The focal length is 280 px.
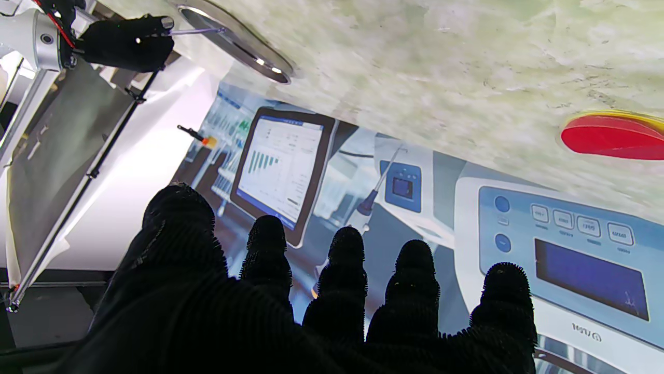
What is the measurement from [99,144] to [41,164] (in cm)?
64.4

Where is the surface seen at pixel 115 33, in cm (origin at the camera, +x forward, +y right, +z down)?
(40.0, -30.6, -21.8)

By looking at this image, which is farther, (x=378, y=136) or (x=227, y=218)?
(x=227, y=218)

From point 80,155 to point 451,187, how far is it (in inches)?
61.99

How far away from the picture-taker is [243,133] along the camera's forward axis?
101.2 cm

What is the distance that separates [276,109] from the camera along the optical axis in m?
0.954

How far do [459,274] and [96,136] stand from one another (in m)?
1.529

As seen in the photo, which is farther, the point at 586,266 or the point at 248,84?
the point at 248,84

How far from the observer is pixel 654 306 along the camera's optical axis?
380 millimetres

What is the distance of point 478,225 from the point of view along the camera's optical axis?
20.45 inches

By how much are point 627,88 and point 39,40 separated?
2.010 feet

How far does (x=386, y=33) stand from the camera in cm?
25.7

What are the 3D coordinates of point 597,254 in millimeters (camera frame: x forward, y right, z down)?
(426, 409, 104)

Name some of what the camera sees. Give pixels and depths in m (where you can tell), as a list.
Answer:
- red disc (612, 135): 0.221 m
- dish (233, 43)

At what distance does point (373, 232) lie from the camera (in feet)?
2.034

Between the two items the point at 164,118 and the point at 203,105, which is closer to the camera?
the point at 164,118

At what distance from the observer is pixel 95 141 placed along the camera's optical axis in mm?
1254

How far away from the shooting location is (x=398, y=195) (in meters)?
0.620
